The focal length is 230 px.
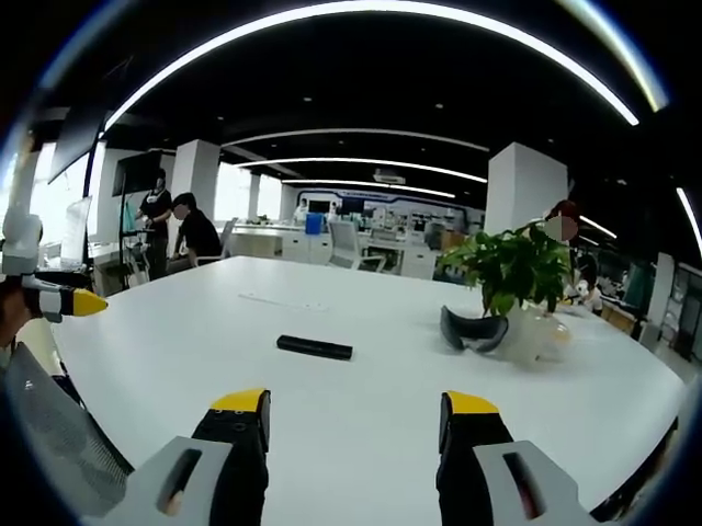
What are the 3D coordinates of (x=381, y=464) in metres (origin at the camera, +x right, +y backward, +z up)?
(0.034, -0.204, -0.210)

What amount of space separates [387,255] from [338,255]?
810mm

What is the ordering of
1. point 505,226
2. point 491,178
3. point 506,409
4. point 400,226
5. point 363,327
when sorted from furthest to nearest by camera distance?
1. point 400,226
2. point 491,178
3. point 505,226
4. point 363,327
5. point 506,409

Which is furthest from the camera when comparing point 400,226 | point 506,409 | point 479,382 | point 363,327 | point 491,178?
point 400,226

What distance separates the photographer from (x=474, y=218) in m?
4.271

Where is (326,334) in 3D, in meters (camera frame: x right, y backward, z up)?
(-0.057, -0.506, -0.118)

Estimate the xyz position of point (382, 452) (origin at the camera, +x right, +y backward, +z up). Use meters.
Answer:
(0.037, -0.222, -0.205)

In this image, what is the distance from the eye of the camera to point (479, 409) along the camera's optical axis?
81 mm

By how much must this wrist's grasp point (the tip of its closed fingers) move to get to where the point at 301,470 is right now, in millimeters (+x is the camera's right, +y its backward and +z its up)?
(-66, -57, -150)

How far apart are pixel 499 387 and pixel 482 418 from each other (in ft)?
1.219

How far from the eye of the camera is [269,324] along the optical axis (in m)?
0.513

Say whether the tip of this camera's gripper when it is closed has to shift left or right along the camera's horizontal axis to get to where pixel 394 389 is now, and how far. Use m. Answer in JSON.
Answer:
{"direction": "right", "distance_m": 0.058}

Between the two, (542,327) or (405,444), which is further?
(542,327)

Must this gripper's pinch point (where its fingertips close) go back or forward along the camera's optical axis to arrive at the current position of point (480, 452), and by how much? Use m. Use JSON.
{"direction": "back", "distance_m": 0.075}

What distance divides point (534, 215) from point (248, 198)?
5263mm

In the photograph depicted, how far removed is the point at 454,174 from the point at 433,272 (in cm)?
283.1

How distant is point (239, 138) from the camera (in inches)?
120.31

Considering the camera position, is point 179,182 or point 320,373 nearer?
point 320,373

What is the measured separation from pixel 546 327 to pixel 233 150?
5053 mm

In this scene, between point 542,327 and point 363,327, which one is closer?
point 542,327

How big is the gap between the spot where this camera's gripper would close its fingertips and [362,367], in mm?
288

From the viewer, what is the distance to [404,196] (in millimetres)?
4442

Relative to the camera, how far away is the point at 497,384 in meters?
0.347

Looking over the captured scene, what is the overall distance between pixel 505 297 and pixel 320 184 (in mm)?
4730

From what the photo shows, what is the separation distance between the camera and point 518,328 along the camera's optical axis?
1.354 feet

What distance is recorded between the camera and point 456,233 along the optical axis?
2.825 meters

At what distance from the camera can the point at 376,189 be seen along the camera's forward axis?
4499mm
